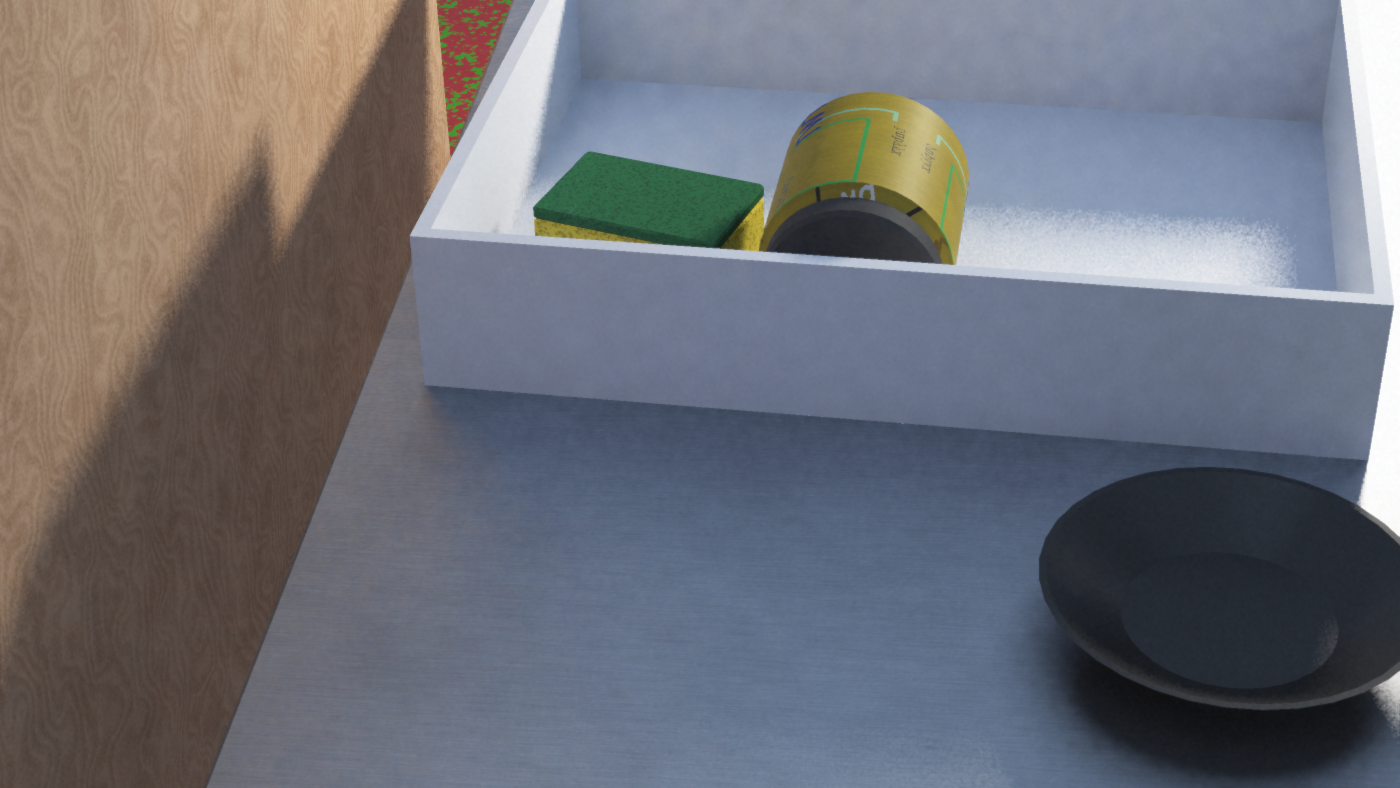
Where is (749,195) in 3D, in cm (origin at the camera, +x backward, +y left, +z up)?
(-110.4, -2.3, 9.1)

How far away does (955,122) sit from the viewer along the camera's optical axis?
123.3 cm

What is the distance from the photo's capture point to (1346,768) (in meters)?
0.836

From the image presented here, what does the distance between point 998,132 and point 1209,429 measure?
280mm

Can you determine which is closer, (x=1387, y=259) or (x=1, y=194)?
(x=1, y=194)

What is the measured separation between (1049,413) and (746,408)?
0.420 ft

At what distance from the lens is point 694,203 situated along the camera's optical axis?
1099 mm

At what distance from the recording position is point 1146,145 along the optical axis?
120.8 centimetres

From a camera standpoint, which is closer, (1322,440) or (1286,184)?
(1322,440)

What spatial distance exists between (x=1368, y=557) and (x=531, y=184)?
466 mm

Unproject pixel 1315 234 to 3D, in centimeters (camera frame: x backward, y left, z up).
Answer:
(-113.2, -29.0, 7.5)

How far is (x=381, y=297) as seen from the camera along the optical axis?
4.857ft

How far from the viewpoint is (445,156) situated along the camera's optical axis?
1654mm

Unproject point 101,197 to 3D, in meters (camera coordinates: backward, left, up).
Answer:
(-0.979, 0.244, 0.080)

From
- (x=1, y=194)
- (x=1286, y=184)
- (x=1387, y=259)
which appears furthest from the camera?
(x=1286, y=184)

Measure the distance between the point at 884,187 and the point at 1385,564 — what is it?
258 mm

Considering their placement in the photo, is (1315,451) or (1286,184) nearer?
(1315,451)

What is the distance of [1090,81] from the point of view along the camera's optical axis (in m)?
1.234

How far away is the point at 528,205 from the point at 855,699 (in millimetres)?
387

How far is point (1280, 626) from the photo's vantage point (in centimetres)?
89.4

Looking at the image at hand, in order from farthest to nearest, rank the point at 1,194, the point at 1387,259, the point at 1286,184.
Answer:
the point at 1286,184, the point at 1387,259, the point at 1,194

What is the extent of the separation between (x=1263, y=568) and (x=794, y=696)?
7.61 inches

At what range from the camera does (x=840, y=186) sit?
101.1 cm
